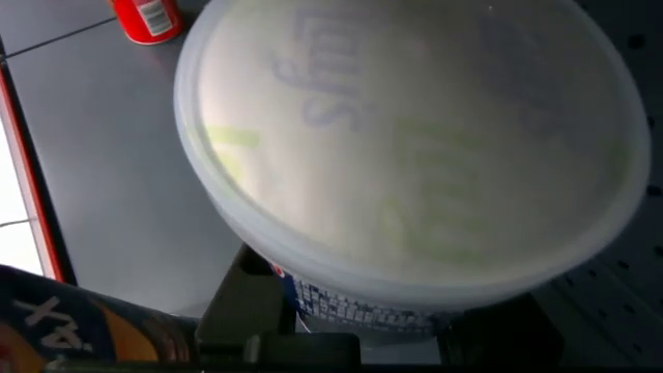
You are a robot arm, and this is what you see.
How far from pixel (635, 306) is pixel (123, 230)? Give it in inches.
13.5 inches.
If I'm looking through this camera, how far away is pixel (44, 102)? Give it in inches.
13.2 inches.
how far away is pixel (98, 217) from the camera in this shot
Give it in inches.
10.7 inches.
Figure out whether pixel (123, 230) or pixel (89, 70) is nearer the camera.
Pixel (123, 230).
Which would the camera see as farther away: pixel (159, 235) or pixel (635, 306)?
Pixel (159, 235).
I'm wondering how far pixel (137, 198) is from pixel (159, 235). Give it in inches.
1.7 inches.
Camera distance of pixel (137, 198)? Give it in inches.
11.1 inches.
